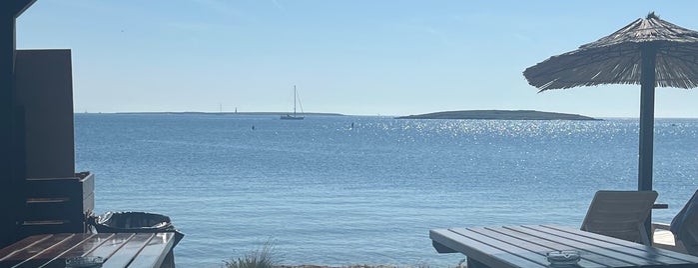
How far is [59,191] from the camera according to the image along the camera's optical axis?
18.7 ft

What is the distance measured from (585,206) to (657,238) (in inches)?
729

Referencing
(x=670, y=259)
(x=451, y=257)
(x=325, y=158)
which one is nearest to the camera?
(x=670, y=259)

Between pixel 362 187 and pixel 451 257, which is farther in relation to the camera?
pixel 362 187

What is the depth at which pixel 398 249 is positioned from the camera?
14156mm

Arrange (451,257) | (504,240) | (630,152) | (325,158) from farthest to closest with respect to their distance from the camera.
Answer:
(630,152)
(325,158)
(451,257)
(504,240)

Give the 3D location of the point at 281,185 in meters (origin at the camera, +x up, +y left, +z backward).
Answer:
(-2.01, 2.66, -32.41)

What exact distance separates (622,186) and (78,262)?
39.5 metres

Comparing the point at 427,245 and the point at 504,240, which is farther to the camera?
the point at 427,245

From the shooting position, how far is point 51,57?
6.06m

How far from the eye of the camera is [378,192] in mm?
29656

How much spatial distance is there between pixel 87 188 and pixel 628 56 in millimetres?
4971

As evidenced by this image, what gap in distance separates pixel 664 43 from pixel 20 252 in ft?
17.1

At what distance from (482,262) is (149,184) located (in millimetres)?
29511

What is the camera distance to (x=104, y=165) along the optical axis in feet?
156

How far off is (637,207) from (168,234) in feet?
11.8

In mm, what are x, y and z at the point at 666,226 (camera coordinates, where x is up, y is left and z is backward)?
(-874, -3006, -7844)

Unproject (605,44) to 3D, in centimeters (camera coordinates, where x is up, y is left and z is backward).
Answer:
(73, -211, -680)

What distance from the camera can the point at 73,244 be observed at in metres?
4.74

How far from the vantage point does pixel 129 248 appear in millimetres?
4492

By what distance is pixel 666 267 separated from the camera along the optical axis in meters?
4.13

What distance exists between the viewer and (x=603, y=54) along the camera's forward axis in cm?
700

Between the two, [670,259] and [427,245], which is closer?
[670,259]
